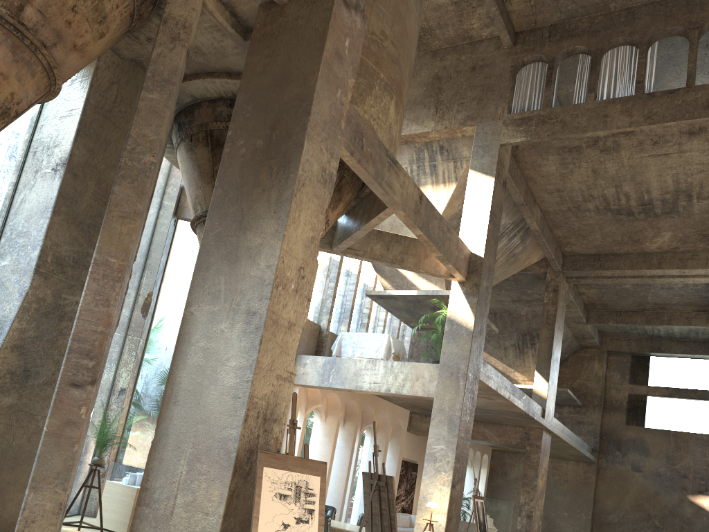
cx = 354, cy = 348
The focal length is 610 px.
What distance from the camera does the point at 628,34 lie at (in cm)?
1211

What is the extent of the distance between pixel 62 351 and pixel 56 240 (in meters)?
1.42

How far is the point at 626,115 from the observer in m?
11.7

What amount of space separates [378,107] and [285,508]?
641 centimetres

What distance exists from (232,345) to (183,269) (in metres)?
48.6

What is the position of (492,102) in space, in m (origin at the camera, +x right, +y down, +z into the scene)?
(3.01, -5.34, 13.24)

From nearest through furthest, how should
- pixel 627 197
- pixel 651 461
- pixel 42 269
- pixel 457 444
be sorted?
pixel 42 269 → pixel 457 444 → pixel 627 197 → pixel 651 461

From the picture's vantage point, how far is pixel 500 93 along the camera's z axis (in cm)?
1320

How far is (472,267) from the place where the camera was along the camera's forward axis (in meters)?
12.4

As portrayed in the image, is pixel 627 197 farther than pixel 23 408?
Yes

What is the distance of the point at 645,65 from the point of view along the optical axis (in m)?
11.9

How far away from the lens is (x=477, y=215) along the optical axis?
12.7m

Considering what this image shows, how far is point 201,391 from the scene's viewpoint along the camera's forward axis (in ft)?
18.9

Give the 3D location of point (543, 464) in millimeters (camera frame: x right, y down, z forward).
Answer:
(5636, 3468, 18177)

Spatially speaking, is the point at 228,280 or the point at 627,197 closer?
the point at 228,280

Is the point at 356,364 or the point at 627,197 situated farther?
the point at 627,197

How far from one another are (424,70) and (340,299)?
40976 millimetres

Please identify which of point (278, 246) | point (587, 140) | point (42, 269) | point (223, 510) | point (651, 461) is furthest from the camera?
point (651, 461)

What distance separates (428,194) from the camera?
1477cm

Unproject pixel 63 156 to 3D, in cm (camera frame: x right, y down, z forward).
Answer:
(-369, -242, 770)

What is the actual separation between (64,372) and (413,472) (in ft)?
53.6

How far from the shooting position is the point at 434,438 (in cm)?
1181

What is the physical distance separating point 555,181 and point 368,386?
7.01 meters
